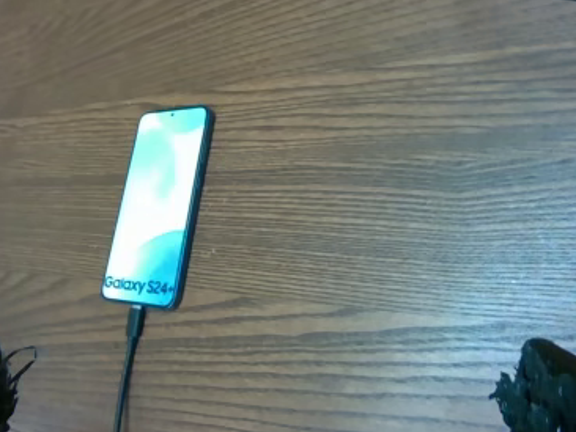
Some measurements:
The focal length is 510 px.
Prompt: Actual length of the phone, please.
Response: Around 16 centimeters, longest side.

